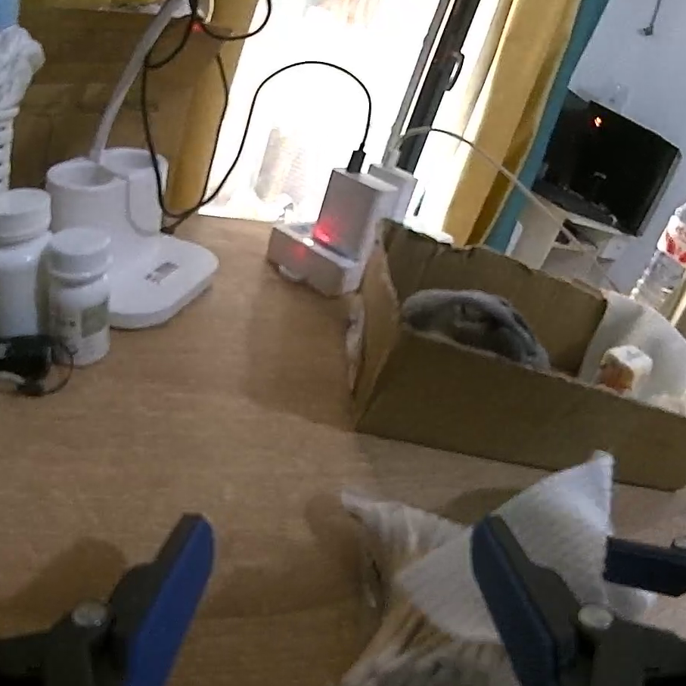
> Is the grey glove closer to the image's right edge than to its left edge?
yes
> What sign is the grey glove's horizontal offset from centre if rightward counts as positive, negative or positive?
positive
